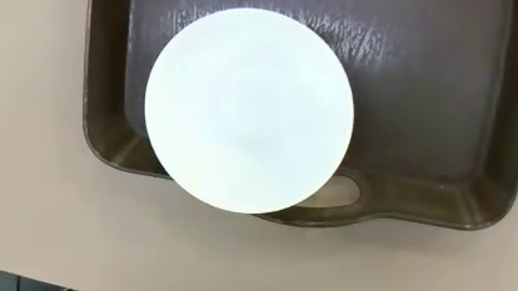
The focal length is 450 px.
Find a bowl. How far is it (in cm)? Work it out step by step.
Pixel: (249, 110)
Opposite edges: (174, 36), (323, 184)
Size in the image = sqrt((323 - 174)**2 + (184 - 36)**2) = 210 px
Actual size ~ 11.3 cm
Depth = focal length * actual size / size in the image = 450 * 11.3 / 210 = 24.2 cm
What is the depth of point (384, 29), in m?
0.25
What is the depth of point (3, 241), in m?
0.38
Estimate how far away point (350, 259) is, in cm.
31.6
